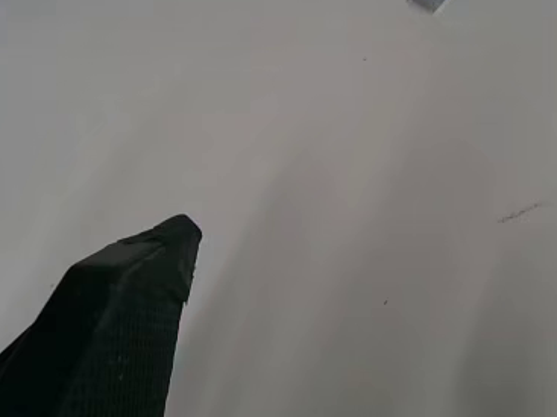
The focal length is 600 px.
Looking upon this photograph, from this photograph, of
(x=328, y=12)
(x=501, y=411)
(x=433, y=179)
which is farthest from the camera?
(x=328, y=12)

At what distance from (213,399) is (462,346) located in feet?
0.226

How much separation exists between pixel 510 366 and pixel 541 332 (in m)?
0.013

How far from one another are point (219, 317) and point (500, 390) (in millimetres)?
80

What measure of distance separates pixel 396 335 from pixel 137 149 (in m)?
0.104

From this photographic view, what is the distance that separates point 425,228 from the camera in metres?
0.176

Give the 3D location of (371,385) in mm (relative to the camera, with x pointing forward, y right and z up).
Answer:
(160, 25, -48)

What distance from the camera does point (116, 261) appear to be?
8.4 cm

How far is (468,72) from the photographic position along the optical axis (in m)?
0.196

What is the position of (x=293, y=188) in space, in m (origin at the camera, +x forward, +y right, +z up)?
(0.188, 0.005, 0.006)

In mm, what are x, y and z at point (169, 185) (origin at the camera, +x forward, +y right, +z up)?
(196, -34, 7)

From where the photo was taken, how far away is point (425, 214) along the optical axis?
178mm

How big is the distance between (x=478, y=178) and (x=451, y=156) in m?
0.011

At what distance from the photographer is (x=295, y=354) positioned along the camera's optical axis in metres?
0.167

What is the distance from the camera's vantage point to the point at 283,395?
163mm

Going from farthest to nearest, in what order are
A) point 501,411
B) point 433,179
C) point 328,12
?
point 328,12 → point 433,179 → point 501,411

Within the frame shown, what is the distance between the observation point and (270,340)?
0.170 m

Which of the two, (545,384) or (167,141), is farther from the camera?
(167,141)

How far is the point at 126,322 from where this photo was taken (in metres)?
0.076

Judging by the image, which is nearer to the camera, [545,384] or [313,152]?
[545,384]

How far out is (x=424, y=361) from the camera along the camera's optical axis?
160 mm

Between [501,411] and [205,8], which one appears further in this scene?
[205,8]

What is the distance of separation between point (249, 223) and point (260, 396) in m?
0.051
